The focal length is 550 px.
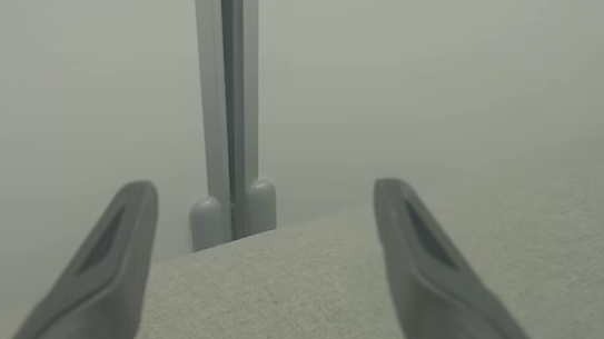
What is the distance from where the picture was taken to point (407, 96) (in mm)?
739

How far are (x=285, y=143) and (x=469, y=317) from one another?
605 mm

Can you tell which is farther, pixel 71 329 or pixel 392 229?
pixel 392 229

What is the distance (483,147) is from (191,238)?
1.576 ft

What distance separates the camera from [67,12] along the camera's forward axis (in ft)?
1.567

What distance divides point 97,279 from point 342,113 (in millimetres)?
633

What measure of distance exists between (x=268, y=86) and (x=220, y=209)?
16.0 centimetres

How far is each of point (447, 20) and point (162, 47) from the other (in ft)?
1.251

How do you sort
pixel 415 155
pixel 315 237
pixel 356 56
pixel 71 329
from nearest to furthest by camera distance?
pixel 71 329 → pixel 315 237 → pixel 356 56 → pixel 415 155

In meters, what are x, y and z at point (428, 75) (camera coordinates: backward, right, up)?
(-0.742, 0.170, 0.127)

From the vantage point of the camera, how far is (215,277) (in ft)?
1.072

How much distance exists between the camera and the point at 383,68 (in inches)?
27.54

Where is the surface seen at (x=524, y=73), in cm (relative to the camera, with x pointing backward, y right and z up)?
(-84.1, 33.7, 14.5)

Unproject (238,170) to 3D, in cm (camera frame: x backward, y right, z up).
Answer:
(-66.4, -7.7, -0.2)

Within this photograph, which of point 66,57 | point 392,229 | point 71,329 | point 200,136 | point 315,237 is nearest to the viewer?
point 71,329

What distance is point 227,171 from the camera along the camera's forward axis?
2.138ft

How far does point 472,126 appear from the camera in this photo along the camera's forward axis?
0.831m

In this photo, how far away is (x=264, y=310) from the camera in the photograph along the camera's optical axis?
290 mm

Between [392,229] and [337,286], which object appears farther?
[337,286]

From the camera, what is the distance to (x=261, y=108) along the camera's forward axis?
25.05 inches

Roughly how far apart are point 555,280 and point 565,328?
4.2cm

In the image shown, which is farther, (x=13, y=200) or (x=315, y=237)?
(x=13, y=200)

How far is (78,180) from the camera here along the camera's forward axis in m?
0.546
